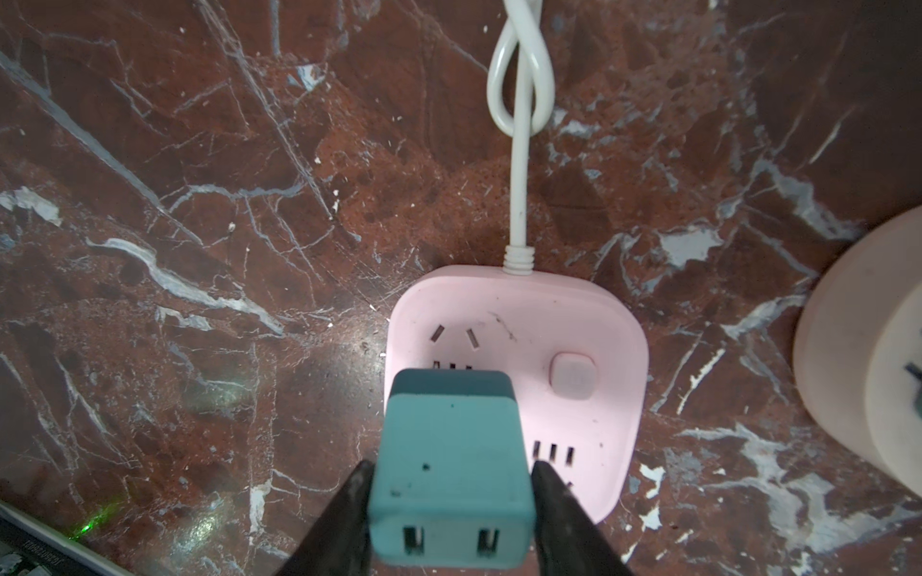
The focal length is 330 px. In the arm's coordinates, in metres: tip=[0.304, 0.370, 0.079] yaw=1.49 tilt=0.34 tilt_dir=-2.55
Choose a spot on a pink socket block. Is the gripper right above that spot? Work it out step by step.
Pink socket block: at (475, 318)
Where the gripper would land: (445, 475)
Offset right in the picture ≈ 0.003 m
Offset up in the picture ≈ 0.034 m
Picture right, in the arm's axes = (cos(yaw), sin(yaw)) = (cos(1.49), sin(1.49)) = (0.081, 0.997)
Picture up, in the arm's axes = (-sin(yaw), cos(yaw)) = (-0.997, 0.081)
Move = offset right * picture right + offset up * picture up = 0.003 * (0.081, 0.997) + 0.034 * (-0.997, 0.081) = (-0.034, 0.006) m
Goal = tip + move = (0.304, 0.370) + (-0.034, 0.006) = (0.270, 0.376) m
Length of the move = sqrt((-0.034)^2 + 0.006^2) = 0.035 m
Lined up (within 0.02 m)? 0.035 >= 0.02, so no
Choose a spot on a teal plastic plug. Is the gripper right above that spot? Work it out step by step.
Teal plastic plug: at (453, 498)
Where the gripper would land: (445, 475)
Offset right in the picture ≈ 0.004 m
Offset up in the picture ≈ 0.007 m, ignoring height (the point only appears below the landing spot because of the viewpoint)
Picture right, in the arm's axes = (cos(yaw), sin(yaw)) = (cos(1.49), sin(1.49)) = (0.081, 0.997)
Picture up, in the arm's axes = (-sin(yaw), cos(yaw)) = (-0.997, 0.081)
Move = offset right * picture right + offset up * picture up = 0.004 * (0.081, 0.997) + 0.007 * (-0.997, 0.081) = (-0.007, 0.005) m
Goal = tip + move = (0.304, 0.370) + (-0.007, 0.005) = (0.297, 0.375) m
Length of the move = sqrt((-0.007)^2 + 0.005^2) = 0.009 m
Lined up (within 0.02 m)? 0.009 < 0.02, so yes
